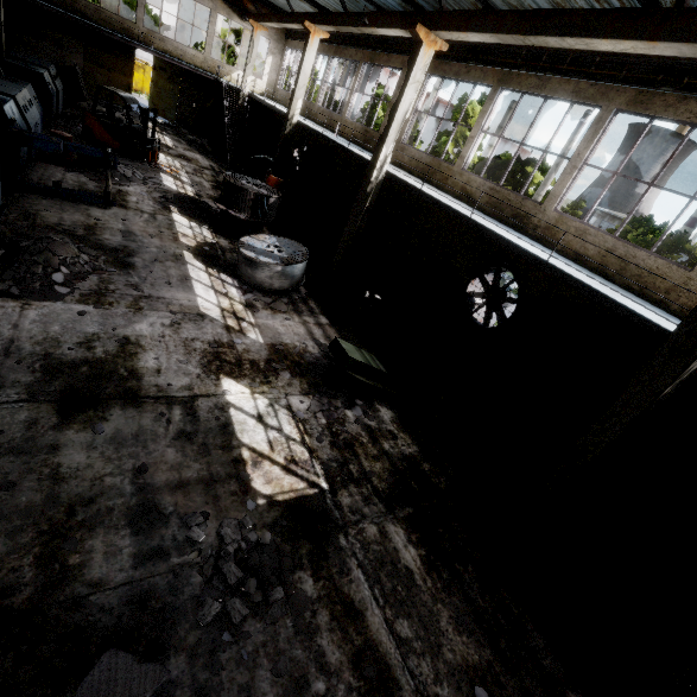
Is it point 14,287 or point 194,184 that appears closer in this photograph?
point 14,287

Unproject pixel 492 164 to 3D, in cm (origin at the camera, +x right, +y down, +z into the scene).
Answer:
(1094, -1404, 2836)

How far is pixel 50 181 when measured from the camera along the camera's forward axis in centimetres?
1192

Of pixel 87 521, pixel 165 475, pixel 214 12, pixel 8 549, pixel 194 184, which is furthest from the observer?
pixel 214 12

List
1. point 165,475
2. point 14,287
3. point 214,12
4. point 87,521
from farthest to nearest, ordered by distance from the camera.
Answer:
point 214,12 > point 14,287 > point 165,475 > point 87,521

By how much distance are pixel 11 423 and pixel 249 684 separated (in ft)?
14.5

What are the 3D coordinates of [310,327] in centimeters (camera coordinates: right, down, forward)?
(-103, -59, 1035)

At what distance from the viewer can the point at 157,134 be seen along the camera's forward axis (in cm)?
2294

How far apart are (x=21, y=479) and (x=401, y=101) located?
1249cm

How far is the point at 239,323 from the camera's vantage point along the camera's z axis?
921 centimetres

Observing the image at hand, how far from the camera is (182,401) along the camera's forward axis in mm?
6575

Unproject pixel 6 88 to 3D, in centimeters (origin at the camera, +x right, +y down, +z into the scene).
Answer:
(-1065, -811, 1184)

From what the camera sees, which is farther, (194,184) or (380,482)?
(194,184)

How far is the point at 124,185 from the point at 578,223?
1508 centimetres

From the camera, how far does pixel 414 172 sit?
49.7 feet

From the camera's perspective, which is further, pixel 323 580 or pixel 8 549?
pixel 323 580

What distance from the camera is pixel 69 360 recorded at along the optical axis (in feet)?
21.1

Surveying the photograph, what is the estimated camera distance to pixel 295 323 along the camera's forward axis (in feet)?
33.5

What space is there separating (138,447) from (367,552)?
364 centimetres

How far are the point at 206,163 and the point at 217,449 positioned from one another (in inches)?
811

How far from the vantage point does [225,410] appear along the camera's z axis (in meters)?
6.77

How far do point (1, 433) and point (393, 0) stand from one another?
1915 cm

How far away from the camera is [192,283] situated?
9979mm
